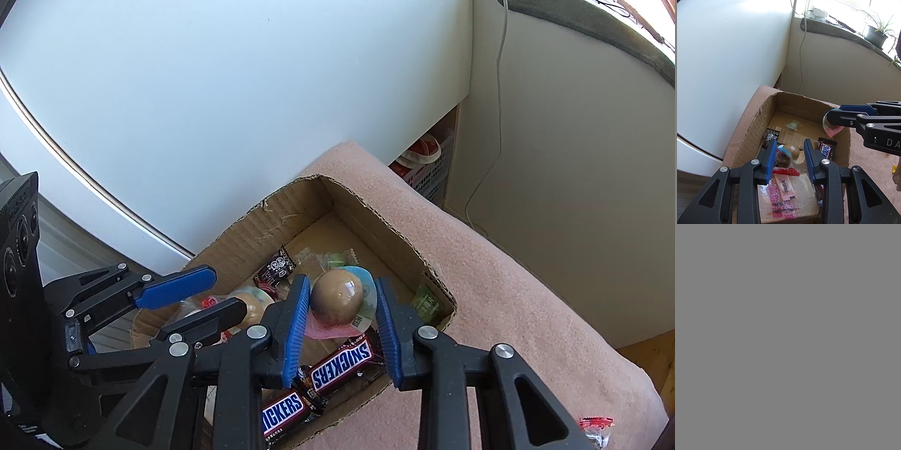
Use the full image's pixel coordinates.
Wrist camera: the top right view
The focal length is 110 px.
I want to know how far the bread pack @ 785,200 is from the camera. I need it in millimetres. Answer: Its depth is about 109 mm.
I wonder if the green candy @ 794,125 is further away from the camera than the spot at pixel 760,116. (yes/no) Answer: yes
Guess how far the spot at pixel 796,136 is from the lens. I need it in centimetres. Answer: About 22 cm from the camera.
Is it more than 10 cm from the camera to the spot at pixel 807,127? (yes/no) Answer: yes
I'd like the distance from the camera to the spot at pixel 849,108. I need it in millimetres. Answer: Roughly 135 mm from the viewpoint.
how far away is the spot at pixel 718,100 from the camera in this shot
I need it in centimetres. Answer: Somewhere near 15 cm.
